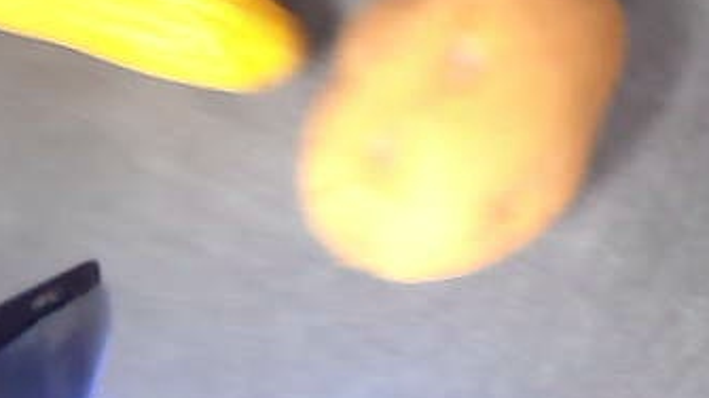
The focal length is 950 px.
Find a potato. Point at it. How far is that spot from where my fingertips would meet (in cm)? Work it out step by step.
Where the fingertips would meet: at (443, 286), depth ≈ 13.4 cm
Potato: at (453, 125), depth ≈ 20.6 cm
Ahead = object depth - fingertip depth = 20.6 - 13.4 = 7.2 cm
Right of the fingertips ≈ 0.2 cm
Down from the fingertips ≈ -2.1 cm
Distance = √(ahead² + right² + down²) = √(7.2² + 0.2² + (-2.1)²) = 7.5 cm
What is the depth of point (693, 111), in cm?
24.9
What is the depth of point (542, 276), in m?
0.258
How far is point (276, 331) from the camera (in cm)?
27.6
